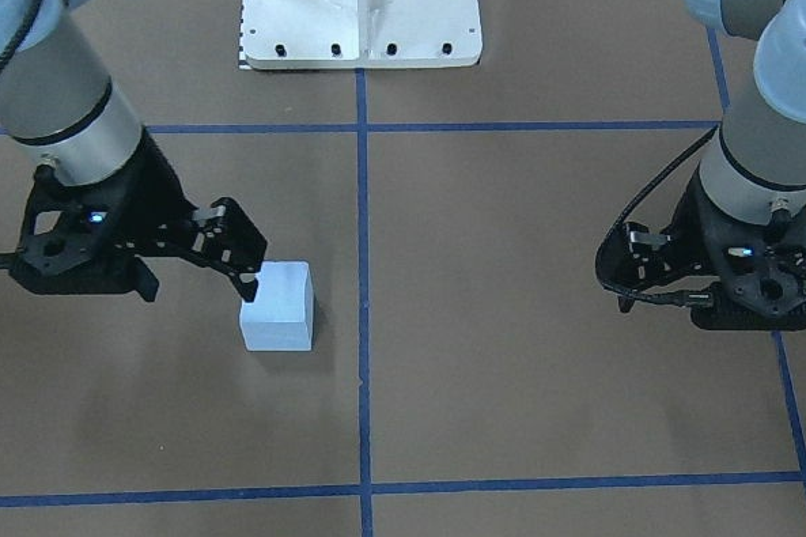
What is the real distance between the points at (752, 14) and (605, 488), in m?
0.41
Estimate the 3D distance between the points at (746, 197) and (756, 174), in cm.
2.2
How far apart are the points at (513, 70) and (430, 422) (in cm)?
43.2
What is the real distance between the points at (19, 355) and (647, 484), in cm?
59.1
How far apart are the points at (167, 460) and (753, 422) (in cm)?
54.2
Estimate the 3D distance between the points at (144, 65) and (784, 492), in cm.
78.8
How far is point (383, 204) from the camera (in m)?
0.96
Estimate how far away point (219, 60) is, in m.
1.02
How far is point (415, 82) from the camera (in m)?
1.02
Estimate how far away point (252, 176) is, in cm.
96.6
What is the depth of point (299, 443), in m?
0.85
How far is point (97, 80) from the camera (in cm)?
57.6
